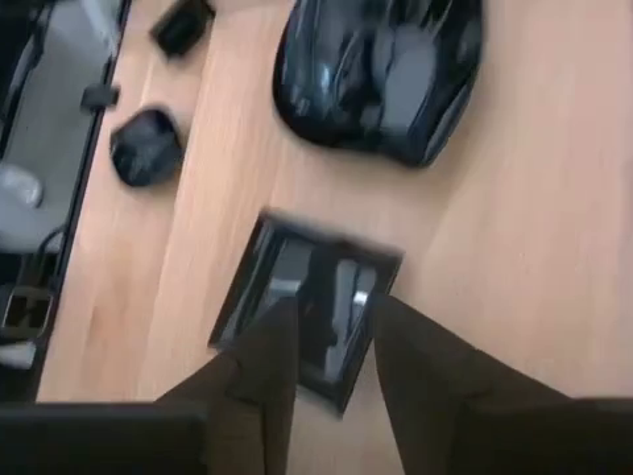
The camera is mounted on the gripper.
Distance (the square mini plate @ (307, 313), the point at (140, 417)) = 5.1 inches
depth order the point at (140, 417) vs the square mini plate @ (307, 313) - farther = the square mini plate @ (307, 313)
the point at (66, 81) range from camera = 76.0 inches
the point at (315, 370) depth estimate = 6.1 inches
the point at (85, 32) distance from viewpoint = 21.1 inches
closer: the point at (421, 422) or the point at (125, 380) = the point at (421, 422)
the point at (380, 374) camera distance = 3.9 inches
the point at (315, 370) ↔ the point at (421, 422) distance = 3.3 inches
